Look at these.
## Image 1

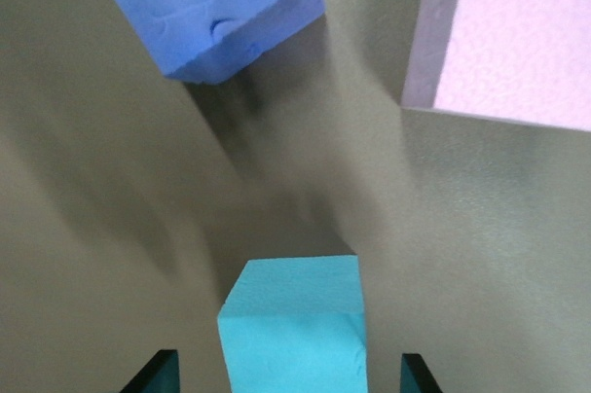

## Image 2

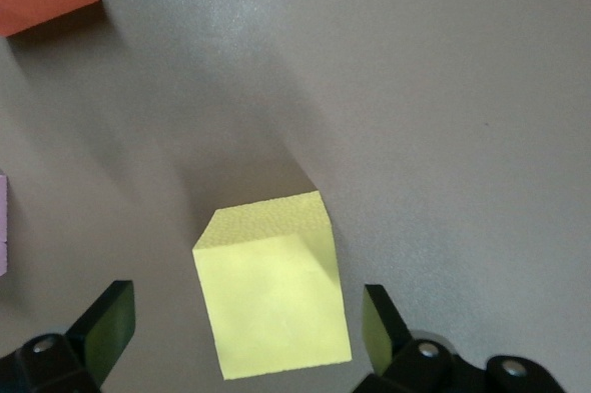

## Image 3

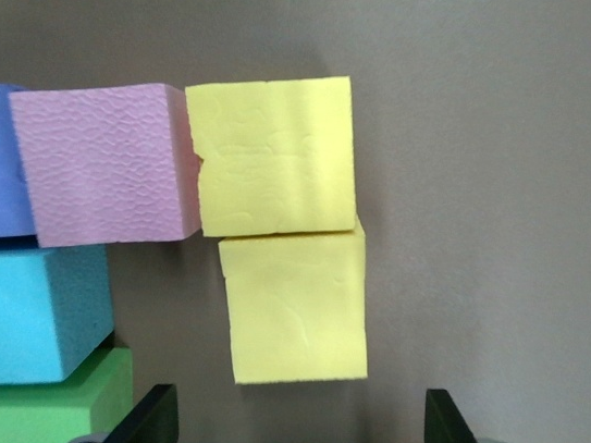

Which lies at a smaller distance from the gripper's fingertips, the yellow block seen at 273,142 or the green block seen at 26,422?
yellow block
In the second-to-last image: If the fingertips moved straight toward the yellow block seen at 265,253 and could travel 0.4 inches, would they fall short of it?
yes
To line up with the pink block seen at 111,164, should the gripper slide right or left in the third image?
left
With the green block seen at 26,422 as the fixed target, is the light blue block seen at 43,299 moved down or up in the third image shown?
down
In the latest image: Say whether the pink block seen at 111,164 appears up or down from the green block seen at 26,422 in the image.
up
